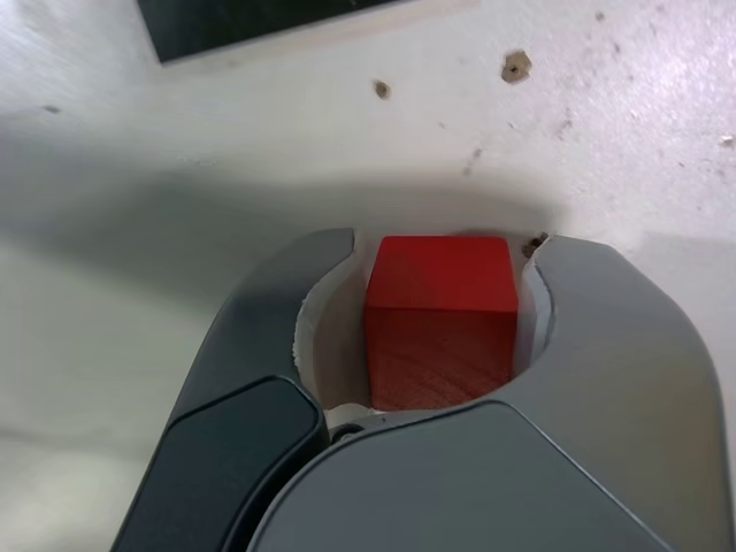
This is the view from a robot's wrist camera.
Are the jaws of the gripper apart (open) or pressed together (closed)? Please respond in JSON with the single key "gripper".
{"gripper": "open"}
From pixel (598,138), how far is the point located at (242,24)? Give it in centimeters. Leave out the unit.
11
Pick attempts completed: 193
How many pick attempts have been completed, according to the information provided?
A total of 193 pick attempts have been completed.
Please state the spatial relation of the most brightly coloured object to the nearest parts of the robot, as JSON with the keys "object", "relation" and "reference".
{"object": "red cube", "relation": "between", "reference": "gripper jaws"}
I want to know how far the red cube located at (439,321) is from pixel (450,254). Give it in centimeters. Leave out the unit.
3
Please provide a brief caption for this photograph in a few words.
Red cube between gripper jaws
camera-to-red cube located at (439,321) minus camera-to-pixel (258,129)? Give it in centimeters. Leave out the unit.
-4
